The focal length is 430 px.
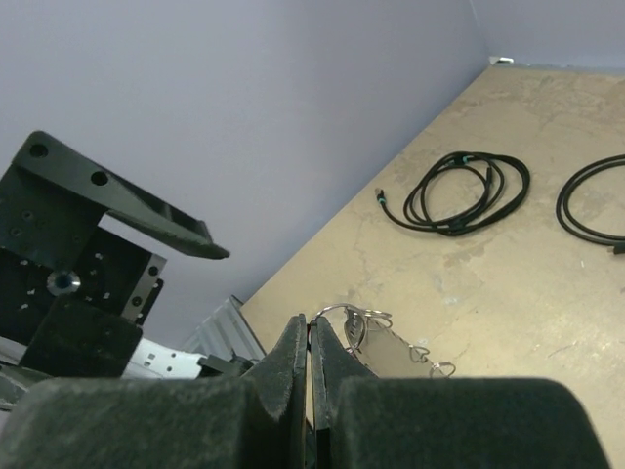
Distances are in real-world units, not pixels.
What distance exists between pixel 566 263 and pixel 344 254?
34.4 centimetres

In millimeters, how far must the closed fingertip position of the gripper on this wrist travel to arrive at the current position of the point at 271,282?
661

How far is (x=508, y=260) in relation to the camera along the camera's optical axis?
0.55 metres

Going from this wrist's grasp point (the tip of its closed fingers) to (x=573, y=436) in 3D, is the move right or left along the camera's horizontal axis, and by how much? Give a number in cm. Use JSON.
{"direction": "right", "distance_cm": 2.0}

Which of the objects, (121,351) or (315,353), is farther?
(121,351)

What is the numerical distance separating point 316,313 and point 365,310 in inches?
3.62

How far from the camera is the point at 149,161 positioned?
0.66 meters

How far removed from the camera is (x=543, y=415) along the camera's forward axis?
0.03 metres

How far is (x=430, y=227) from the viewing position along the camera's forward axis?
2.149 ft

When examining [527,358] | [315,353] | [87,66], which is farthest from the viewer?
[87,66]

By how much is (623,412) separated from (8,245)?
50.0 centimetres

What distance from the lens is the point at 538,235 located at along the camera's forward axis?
55.2 cm

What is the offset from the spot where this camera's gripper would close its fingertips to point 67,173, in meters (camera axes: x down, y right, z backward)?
(-0.058, -0.119, -0.060)

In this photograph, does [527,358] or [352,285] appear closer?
[527,358]

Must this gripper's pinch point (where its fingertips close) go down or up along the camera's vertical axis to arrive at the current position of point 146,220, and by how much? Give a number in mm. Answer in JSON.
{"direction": "up", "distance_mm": 35}

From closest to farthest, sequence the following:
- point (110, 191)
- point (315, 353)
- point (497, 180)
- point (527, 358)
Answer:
point (315, 353)
point (110, 191)
point (527, 358)
point (497, 180)

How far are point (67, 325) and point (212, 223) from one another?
53.0 cm

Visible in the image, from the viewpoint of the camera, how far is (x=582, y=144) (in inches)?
23.99

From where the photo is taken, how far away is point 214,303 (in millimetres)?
805

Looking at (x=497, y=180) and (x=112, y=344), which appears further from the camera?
(x=497, y=180)

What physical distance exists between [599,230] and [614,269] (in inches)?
2.37

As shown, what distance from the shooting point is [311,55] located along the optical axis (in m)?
0.72

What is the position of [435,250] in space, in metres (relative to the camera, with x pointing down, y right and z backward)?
(0.024, 0.183, -0.634)

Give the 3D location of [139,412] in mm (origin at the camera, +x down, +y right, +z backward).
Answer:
(14, -14, -33)

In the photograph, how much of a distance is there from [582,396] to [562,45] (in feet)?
2.01

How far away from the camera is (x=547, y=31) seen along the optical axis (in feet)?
2.44

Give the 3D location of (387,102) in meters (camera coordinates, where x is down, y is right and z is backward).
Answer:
(-0.256, 0.145, -0.823)
